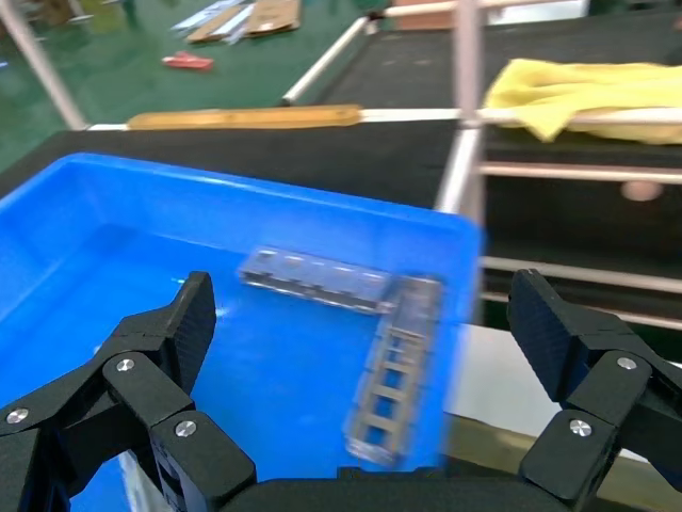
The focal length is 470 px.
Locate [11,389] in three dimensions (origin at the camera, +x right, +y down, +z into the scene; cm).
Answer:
(-22.9, 9.3, 31.4)

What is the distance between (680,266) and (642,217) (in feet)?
0.62

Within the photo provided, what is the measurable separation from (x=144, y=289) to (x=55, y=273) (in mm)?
84

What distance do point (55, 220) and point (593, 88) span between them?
3.140 feet

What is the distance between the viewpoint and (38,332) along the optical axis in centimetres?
34.8

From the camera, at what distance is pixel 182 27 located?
412.8 centimetres

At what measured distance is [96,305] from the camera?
36.5 centimetres

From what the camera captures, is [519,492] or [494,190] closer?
[519,492]

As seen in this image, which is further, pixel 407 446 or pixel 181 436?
pixel 407 446

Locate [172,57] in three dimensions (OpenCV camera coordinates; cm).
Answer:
(-134.1, -157.8, 365.8)

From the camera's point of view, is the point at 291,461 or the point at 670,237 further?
the point at 670,237

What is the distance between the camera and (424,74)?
1265 mm

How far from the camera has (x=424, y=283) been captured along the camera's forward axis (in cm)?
34.9

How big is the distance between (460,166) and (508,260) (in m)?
0.76

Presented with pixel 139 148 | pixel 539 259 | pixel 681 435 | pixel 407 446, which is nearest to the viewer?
pixel 681 435

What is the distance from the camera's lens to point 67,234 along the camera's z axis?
40.0cm

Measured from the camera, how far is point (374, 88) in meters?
1.22

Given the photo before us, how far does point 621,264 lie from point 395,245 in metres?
1.03

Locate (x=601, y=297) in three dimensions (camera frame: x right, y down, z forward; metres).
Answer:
(0.614, 0.097, 1.095)

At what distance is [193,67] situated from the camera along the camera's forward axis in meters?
3.52

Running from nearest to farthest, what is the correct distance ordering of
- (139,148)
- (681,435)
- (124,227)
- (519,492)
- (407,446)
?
(519,492), (681,435), (407,446), (124,227), (139,148)

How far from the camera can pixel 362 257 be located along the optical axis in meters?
0.37

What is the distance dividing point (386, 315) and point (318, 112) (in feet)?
1.13
